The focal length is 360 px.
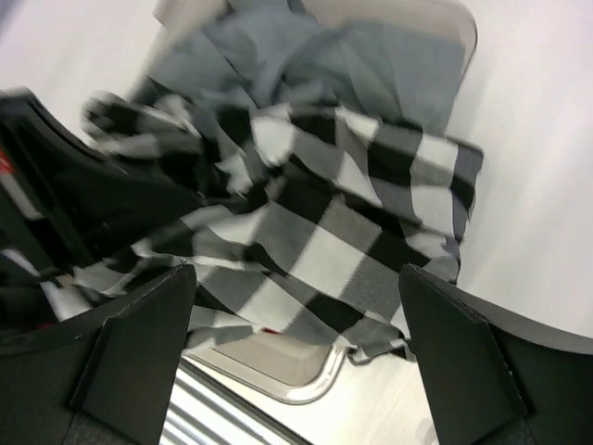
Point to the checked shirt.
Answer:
[352, 233]

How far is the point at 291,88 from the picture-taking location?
312 millimetres

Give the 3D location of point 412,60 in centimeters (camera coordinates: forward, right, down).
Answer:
(31.4, 9.8, -14.5)

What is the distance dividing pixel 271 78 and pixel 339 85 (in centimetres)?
5.8

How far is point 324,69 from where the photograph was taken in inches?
12.15

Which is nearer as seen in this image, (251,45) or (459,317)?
(459,317)

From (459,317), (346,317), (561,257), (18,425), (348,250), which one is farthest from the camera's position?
(561,257)

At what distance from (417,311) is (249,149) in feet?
0.664

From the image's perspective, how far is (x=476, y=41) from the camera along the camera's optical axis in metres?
0.440

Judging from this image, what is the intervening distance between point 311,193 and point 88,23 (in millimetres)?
471

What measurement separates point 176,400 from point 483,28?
23.37 inches

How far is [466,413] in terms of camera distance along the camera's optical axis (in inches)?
3.56

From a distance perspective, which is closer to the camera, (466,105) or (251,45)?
(251,45)

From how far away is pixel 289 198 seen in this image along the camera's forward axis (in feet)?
0.886

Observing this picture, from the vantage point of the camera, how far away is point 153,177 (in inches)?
9.77

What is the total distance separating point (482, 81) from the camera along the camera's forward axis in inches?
17.13

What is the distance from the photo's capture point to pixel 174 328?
0.126 m

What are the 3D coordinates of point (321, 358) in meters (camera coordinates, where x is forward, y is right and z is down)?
(0.427, 0.026, 0.155)
